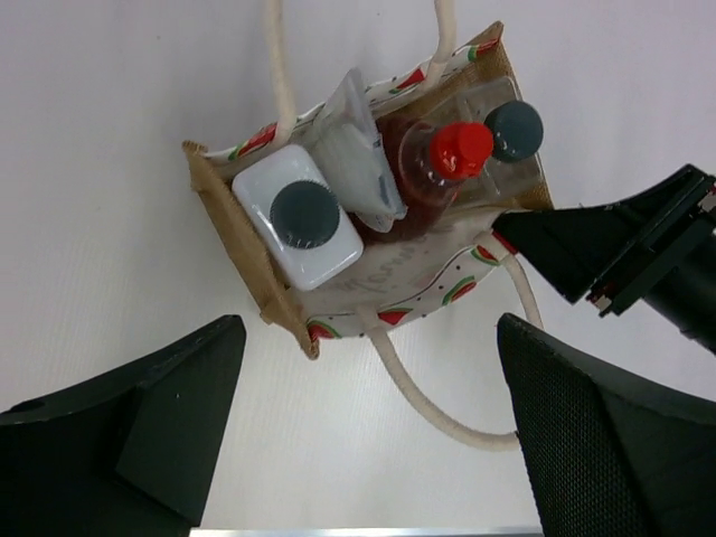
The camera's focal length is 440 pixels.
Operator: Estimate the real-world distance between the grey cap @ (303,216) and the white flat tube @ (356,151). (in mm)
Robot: approx 46 mm
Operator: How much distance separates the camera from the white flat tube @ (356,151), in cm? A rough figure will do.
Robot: It's roughly 24 cm from the lens.
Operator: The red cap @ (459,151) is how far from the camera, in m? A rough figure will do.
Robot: It's 0.22 m away.
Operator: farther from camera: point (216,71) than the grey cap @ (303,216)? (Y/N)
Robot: Y
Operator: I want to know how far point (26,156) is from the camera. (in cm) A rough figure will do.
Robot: About 34 cm.
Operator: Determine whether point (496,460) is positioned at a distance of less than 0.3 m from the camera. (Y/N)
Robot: N
